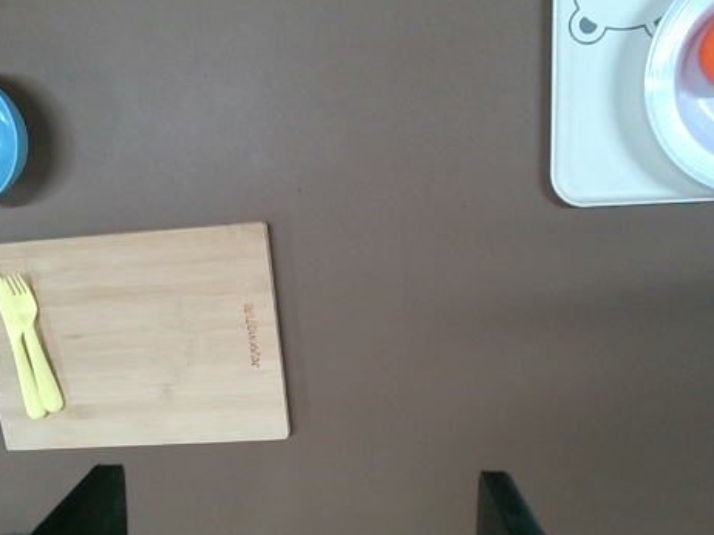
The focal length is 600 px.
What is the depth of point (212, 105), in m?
0.603
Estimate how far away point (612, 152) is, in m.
0.586
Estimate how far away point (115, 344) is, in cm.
64.8
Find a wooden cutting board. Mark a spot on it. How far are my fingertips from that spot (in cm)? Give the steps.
Where the fingertips would meet: at (302, 503), depth ≈ 16.4 cm
Wooden cutting board: at (158, 320), depth ≈ 63.9 cm
Forward = object depth − fingertip depth = 63.9 − 16.4 = 47.5 cm
Right of the fingertips ≈ -18.4 cm
Down from the fingertips ≈ -1.6 cm
Straight-line distance = √(forward² + right² + down²) = √(47.5² + (-18.4)² + (-1.6)²) = 51.0 cm
